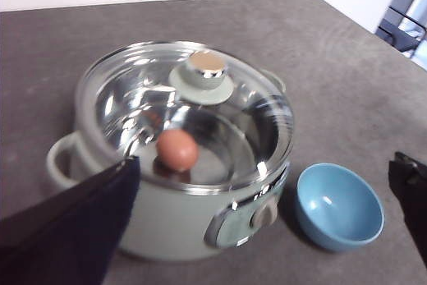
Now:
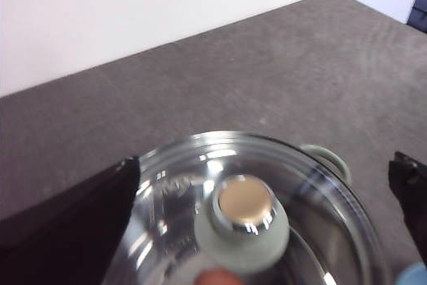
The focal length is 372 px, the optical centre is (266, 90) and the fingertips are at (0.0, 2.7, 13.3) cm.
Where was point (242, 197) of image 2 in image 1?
[206, 60]
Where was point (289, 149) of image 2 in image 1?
[245, 64]
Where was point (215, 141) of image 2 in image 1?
[192, 47]
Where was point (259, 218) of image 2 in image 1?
[213, 71]
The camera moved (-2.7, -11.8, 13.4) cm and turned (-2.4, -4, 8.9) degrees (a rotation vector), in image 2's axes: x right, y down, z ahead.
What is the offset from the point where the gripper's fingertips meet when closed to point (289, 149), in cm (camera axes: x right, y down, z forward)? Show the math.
Match in image 1: (245, 64)
Lens distortion: small
Without the rotation = (245, 64) rotated by (2.4, 4, -8.9) degrees = (266, 50)
Disparity in y = 50 - 149 = -99 px
Pixels from centre = 50 - 90 = -40 px
Depth = (focal length · move down - pixels from centre · move ahead) / disparity = (372 · (-11.8) - (-40) · 13.4) / (-99) = (-4389.6 - (-536)) / (-99) = -3853.6 / (-99) = 38.9 cm
Right of the camera = (x - centre x) · depth / focal length = (289 - 266) · 38.9 / 372 = 2.4 cm
Down from the camera = (y - centre y) · depth / focal length = (149 - 90) · 38.9 / 372 = 6.2 cm
From the fingertips = (right, down, depth) - fingertips = (2.4, 6.2, 38.9) - (0.0, 2.7, 13.3) = (2.4, 3.5, 25.6) cm
Between the fingers? no
